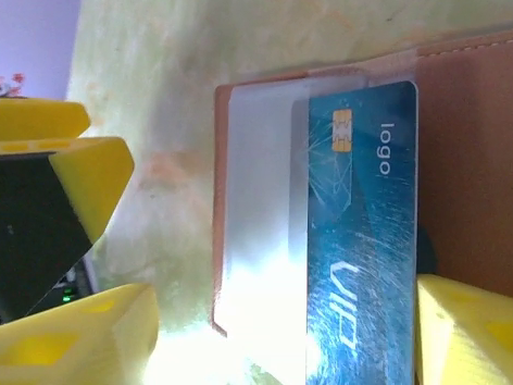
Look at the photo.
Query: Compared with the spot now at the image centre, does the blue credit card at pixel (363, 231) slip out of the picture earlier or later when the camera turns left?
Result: earlier
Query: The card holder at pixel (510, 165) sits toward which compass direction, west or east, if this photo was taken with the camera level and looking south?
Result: west
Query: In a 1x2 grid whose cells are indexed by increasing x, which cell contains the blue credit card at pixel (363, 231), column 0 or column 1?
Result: column 1
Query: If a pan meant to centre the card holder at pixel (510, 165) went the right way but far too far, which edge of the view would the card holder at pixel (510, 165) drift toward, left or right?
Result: left
